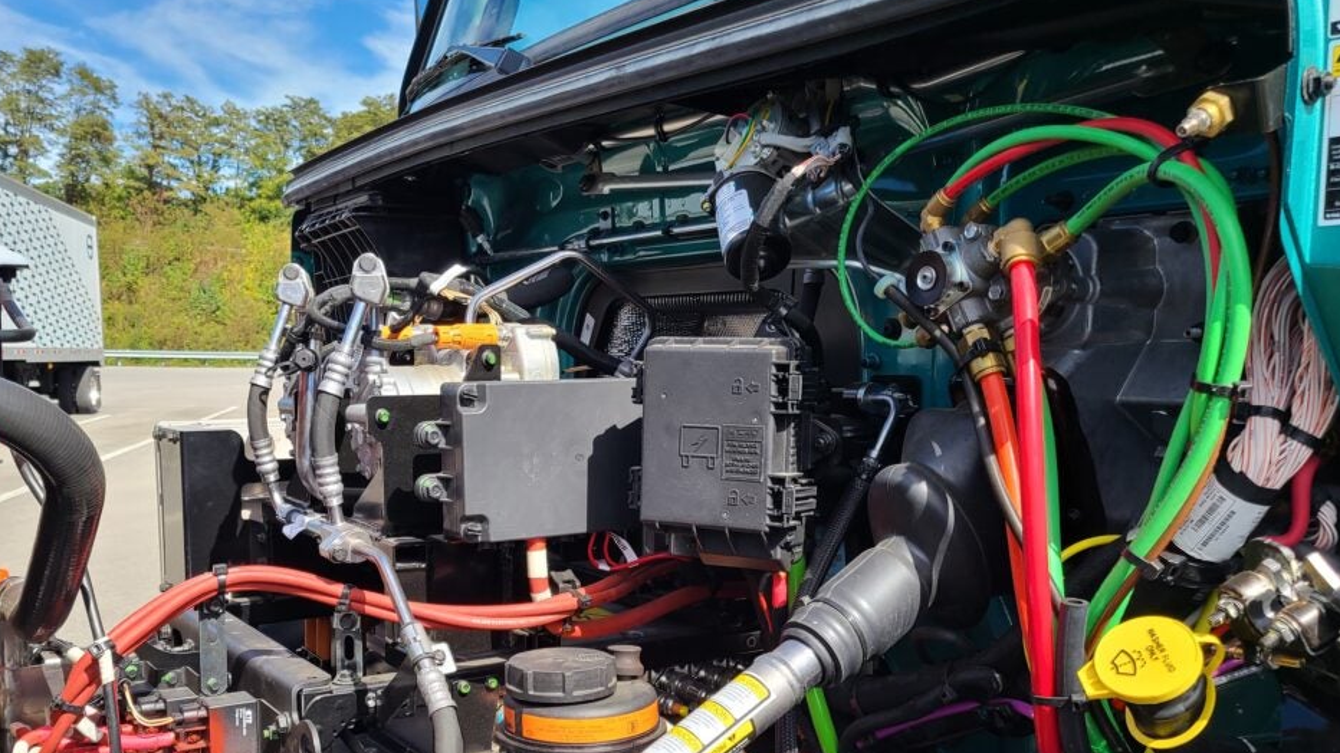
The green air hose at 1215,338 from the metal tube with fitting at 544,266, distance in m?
Approx. 1.02 m.
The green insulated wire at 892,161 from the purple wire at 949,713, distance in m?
Approx. 0.60 m.
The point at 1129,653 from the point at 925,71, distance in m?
Approx. 0.68 m.
